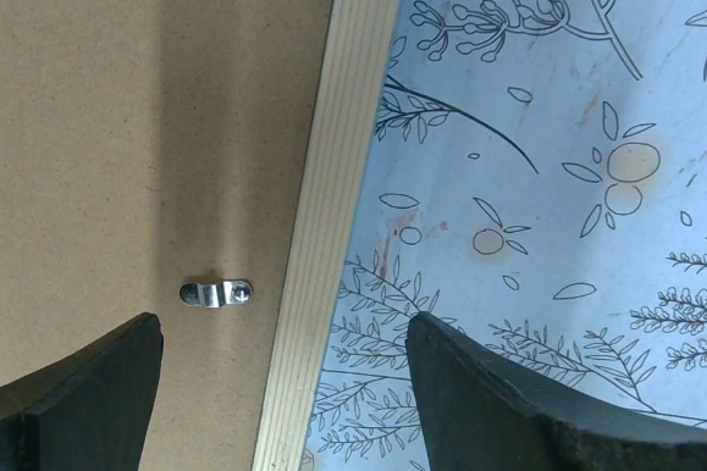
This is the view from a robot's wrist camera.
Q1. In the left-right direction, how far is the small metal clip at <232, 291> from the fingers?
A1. 1.6 cm left

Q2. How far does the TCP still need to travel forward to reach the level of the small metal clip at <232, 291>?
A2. 1.6 cm

